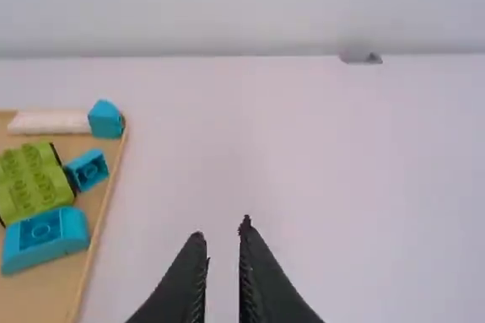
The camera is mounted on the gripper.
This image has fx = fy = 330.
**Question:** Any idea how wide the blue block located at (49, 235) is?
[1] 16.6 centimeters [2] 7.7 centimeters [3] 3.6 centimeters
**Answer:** [3] 3.6 centimeters

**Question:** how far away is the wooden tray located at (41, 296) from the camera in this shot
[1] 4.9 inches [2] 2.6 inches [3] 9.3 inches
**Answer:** [3] 9.3 inches

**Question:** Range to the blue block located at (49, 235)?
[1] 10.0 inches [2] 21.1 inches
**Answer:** [1] 10.0 inches

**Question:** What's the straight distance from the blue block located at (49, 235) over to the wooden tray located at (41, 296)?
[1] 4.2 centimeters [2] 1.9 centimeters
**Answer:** [1] 4.2 centimeters

